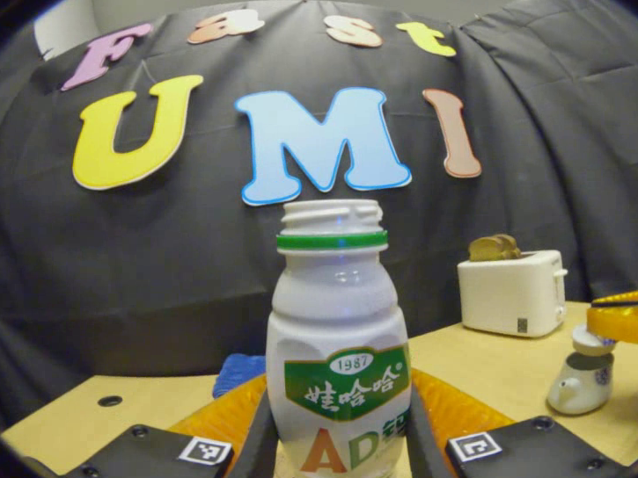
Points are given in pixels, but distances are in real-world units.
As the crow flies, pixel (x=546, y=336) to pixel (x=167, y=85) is 0.94 m.
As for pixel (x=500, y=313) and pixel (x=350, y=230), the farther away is pixel (x=500, y=313).
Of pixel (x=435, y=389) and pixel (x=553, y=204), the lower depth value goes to pixel (x=435, y=389).
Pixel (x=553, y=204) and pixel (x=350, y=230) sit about 0.78 m from each other.
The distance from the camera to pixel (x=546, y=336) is 0.30 m.
